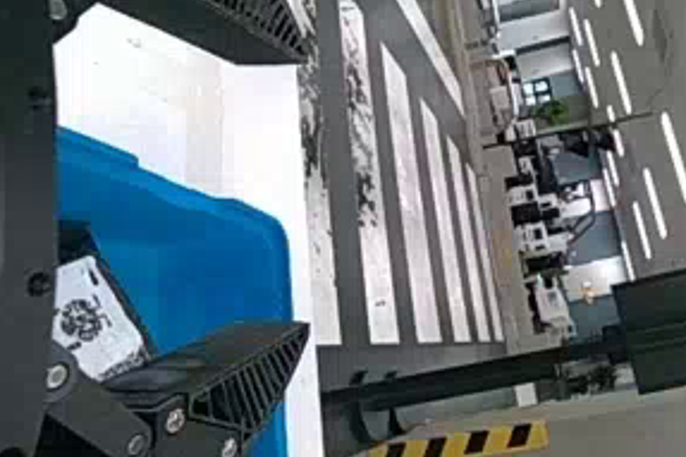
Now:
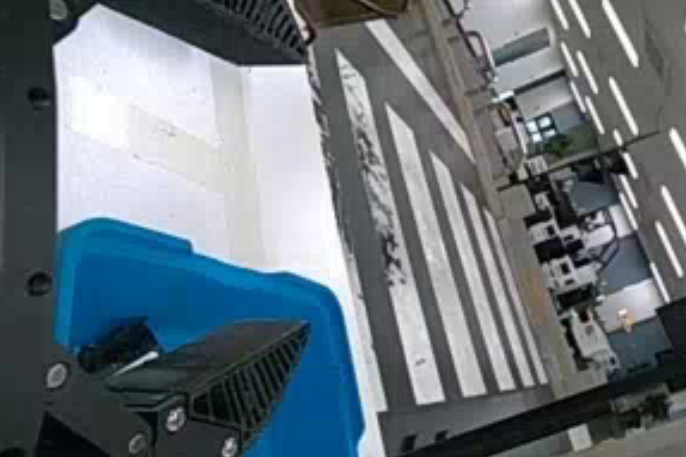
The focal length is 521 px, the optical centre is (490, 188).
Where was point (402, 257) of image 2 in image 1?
[377, 199]
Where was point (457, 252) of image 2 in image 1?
[433, 202]
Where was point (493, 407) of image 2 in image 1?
[445, 356]
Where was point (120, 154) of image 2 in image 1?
[79, 59]
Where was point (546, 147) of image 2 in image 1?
[538, 111]
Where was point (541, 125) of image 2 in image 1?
[537, 89]
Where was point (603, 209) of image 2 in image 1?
[585, 182]
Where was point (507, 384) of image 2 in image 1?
[463, 335]
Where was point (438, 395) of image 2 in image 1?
[393, 337]
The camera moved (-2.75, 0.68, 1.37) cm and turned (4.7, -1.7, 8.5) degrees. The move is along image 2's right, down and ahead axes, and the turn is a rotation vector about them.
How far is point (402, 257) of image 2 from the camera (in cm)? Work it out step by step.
In image 1: (377, 199)
Lens distortion: small
Corrected for the turn = (377, 199) rotated by (-4.7, 1.7, -8.5) degrees = (398, 257)
Parallax in x = 398 − 402 = -4 px, too small to triangulate
Depth ≈ 313.0 cm
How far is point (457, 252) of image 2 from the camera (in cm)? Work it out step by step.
In image 1: (433, 202)
Lens distortion: small
Corrected for the turn = (433, 202) rotated by (-4.7, 1.7, -8.5) degrees = (454, 252)
Parallax in x = 454 − 457 = -3 px, too small to triangulate
Depth ≈ 444.9 cm
